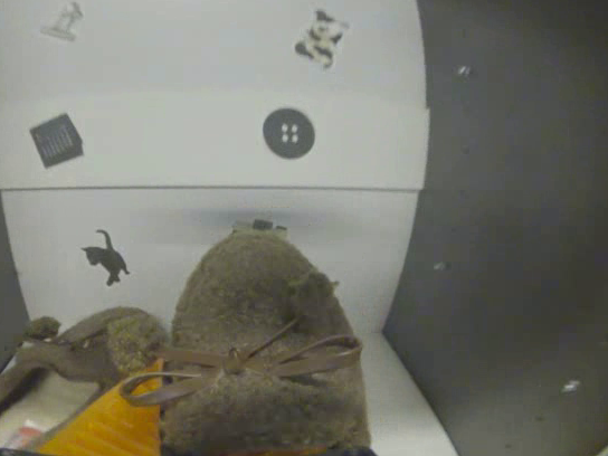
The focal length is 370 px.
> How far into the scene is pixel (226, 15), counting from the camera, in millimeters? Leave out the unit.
221
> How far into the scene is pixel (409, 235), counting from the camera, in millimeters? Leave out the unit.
311
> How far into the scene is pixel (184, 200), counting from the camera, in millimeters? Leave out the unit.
254
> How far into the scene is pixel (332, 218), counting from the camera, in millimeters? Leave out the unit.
287
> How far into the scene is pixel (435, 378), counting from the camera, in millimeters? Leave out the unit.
246
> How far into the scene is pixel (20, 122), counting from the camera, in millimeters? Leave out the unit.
201
